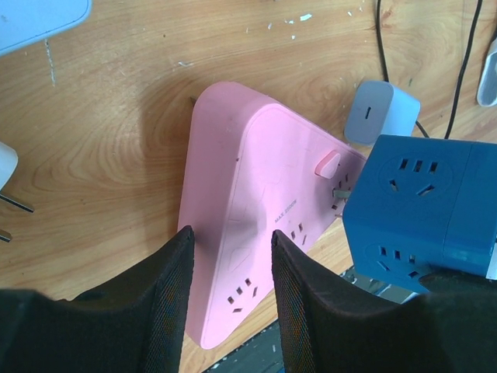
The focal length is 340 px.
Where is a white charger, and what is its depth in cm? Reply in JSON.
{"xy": [384, 113], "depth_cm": 21.3}
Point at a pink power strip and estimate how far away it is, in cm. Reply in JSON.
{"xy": [267, 163], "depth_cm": 13.8}
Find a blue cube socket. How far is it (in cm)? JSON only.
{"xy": [427, 207], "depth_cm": 14.4}
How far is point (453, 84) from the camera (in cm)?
31.3
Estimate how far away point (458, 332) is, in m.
0.032
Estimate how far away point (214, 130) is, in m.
0.126
